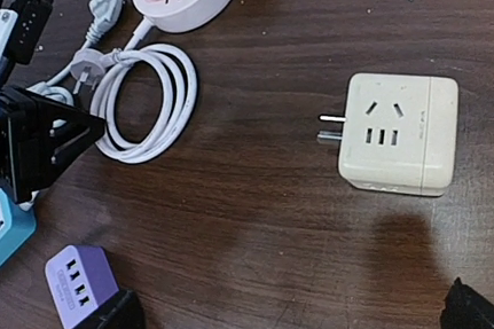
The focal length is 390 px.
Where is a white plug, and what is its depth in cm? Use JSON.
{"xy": [400, 120], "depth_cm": 18.5}
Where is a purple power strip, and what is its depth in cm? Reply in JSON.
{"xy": [79, 275], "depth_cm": 25.0}
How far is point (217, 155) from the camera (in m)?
0.278
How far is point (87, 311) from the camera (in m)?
0.238
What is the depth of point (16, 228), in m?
0.299
